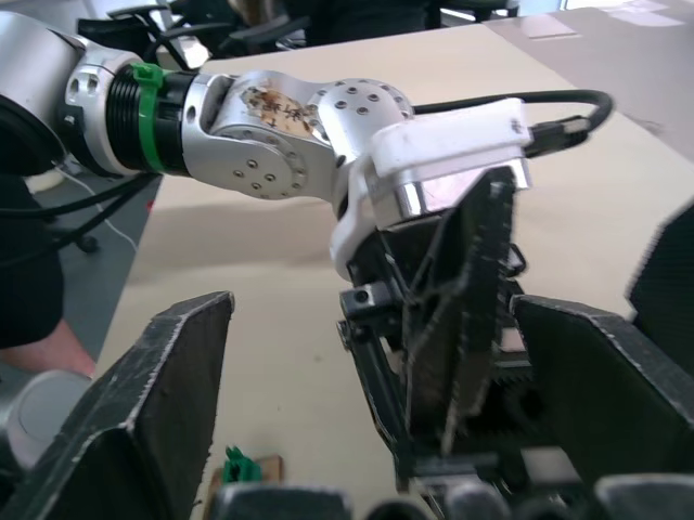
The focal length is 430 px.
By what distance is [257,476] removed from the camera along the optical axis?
0.159 meters

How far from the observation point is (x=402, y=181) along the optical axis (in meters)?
0.113

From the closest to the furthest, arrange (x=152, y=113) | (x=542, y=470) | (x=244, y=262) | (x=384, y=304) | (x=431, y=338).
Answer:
(x=431, y=338)
(x=542, y=470)
(x=384, y=304)
(x=152, y=113)
(x=244, y=262)

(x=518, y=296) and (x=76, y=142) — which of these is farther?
(x=76, y=142)

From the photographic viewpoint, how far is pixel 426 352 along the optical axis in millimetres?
85

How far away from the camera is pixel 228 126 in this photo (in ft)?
0.664

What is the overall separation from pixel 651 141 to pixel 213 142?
320 millimetres

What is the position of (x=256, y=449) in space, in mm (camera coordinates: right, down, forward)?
(-39, 78, 171)

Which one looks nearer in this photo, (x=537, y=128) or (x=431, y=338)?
(x=431, y=338)

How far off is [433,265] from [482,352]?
2.0cm

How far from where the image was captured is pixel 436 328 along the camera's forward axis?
80 mm

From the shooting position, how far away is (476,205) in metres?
0.069

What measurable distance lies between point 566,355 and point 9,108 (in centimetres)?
24.2

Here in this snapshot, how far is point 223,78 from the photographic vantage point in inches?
8.57

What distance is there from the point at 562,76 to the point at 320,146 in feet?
1.145

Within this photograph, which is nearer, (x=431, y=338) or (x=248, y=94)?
(x=431, y=338)

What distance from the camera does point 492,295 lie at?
0.238 ft

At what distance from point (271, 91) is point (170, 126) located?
0.053 meters

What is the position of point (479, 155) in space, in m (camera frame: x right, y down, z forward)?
(0.034, -0.026, 0.112)

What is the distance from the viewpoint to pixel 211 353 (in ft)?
0.285

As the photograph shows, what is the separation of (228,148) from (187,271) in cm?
9.0

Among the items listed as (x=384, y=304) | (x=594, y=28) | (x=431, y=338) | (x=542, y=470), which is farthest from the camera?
(x=594, y=28)

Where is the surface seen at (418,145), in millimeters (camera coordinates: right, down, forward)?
(17, -29, 111)
